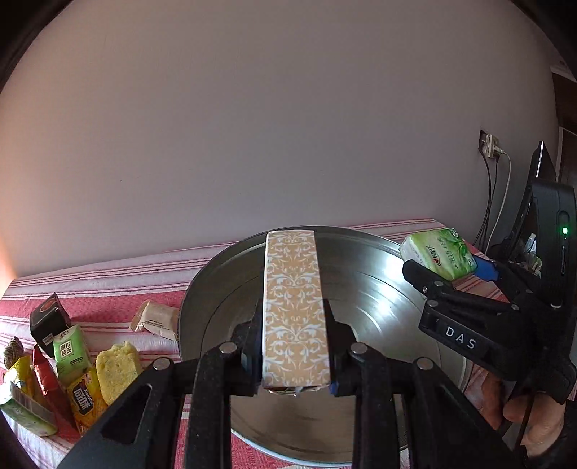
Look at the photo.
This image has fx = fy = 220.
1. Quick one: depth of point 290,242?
roughly 12.1 centimetres
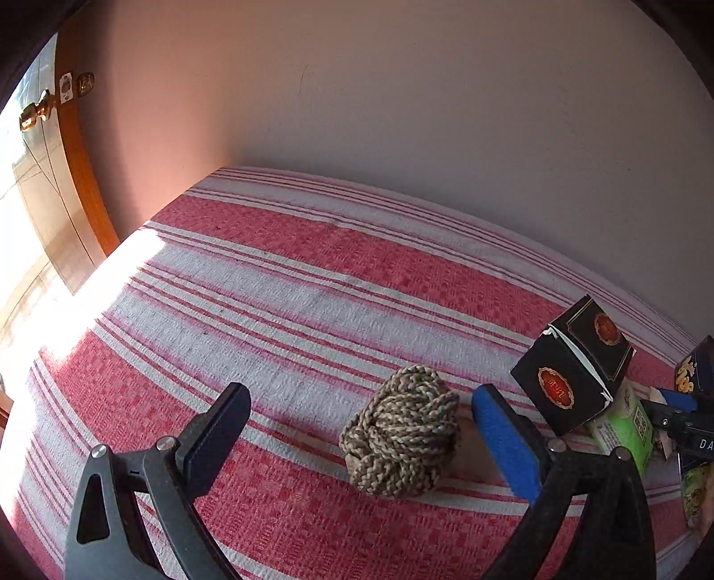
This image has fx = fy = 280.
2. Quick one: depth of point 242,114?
roughly 25.6 centimetres
